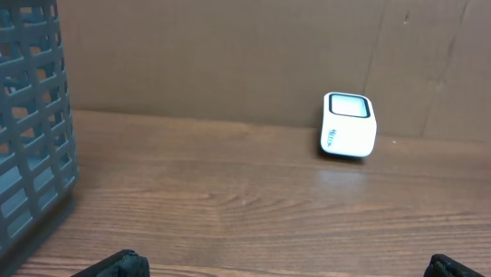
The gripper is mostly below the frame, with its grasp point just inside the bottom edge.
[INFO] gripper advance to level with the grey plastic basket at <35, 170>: 16.3 cm
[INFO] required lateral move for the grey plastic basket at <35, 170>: left
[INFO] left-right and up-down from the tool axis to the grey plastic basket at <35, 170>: 22.6 cm to the left, 5.0 cm down
